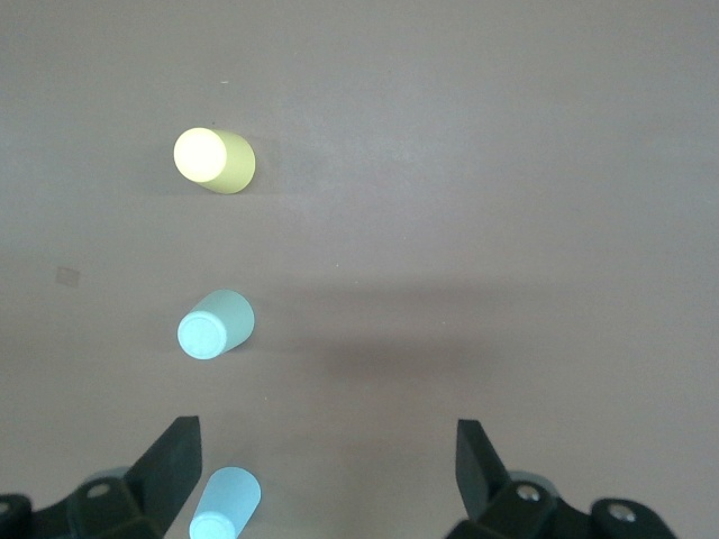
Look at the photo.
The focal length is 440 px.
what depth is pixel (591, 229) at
21.0 inches
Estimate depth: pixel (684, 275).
21.2 inches
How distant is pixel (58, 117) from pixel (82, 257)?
6.9 inches
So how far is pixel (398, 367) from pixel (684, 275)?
14.8 inches
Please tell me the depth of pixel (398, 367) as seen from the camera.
22.3 inches
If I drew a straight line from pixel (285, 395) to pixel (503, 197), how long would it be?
14.9 inches
